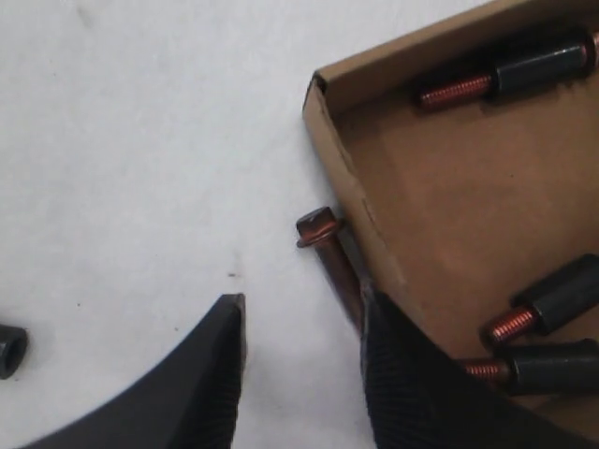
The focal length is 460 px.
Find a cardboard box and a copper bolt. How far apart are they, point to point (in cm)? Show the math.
Cardboard box: pixel (471, 200), depth ≈ 19.1 cm
Copper bolt: pixel (517, 322), depth ≈ 18.0 cm
Gap across the image ≈ 5.0 cm
Depth gap = 19.1 - 18.0 = 1.1 cm
Total distance = √(gap across the image² + depth gap²) = √(5.0² + 1.1²) = 5.1 cm
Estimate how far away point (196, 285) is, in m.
0.180
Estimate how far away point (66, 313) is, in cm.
17.4
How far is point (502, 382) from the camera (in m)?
0.179
